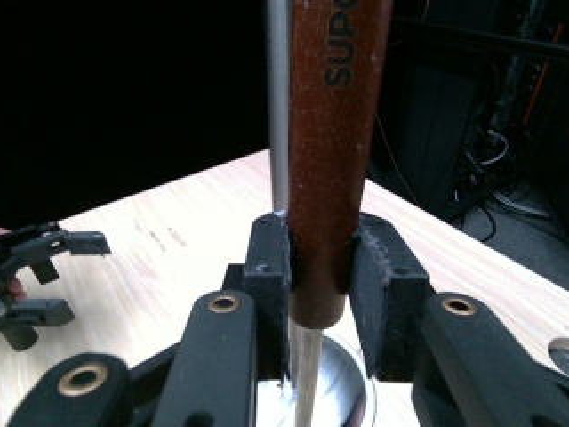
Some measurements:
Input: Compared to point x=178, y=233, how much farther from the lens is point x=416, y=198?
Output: 99.6 cm
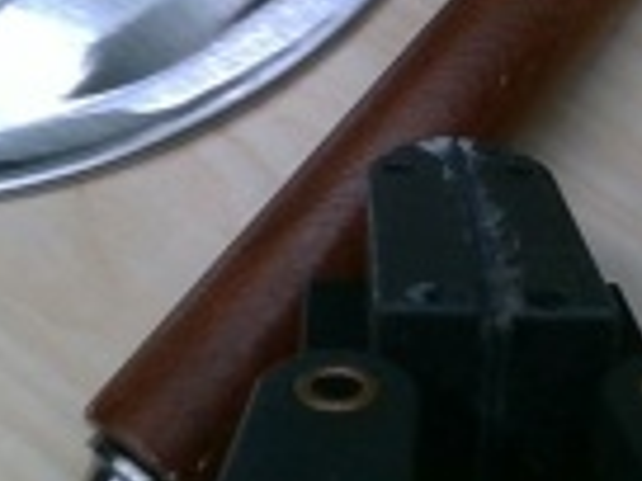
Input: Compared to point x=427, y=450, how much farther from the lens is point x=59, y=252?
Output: 5.5 cm
